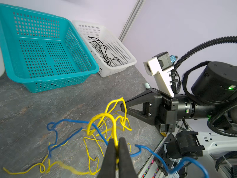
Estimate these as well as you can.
[request] What is the depth value of pixel 166,113? [millimetres] No need to be exact.
[reply] 193 mm
[request] How far is pixel 90,108 away from pixel 90,37? [millimetres] No need to be exact.
[reply] 450 mm
[request] From where this photo was taken, how far away is pixel 82,170? [millimetres] No need to be exact.
[reply] 283 mm
[request] need distance pixel 91,144 to pixel 8,41
[millimetres] No need to be exact.
[reply] 403 mm
[request] How far does the camera sit from pixel 91,144? [millimetres] No need to be exact.
[reply] 332 mm
